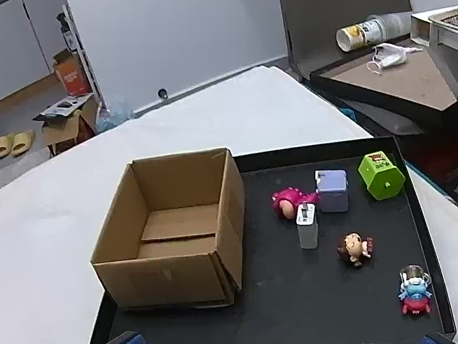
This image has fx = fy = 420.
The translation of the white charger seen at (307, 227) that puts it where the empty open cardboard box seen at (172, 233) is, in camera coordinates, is 8 inches to the left, 0 inches down and 3 inches forward.
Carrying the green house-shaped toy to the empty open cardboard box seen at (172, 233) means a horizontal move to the left in the frame.
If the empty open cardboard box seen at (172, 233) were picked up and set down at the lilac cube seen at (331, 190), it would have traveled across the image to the right.
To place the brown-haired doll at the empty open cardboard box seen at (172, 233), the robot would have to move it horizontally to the left in the image.
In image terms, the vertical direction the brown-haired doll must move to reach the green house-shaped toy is up.
